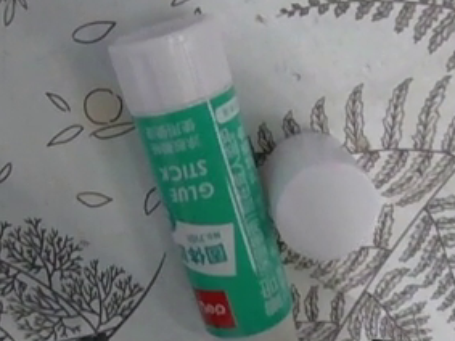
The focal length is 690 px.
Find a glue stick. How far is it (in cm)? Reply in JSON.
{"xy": [168, 58], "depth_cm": 11.4}
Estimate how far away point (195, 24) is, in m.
0.116
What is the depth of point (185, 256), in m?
0.134
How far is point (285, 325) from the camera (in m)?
0.142
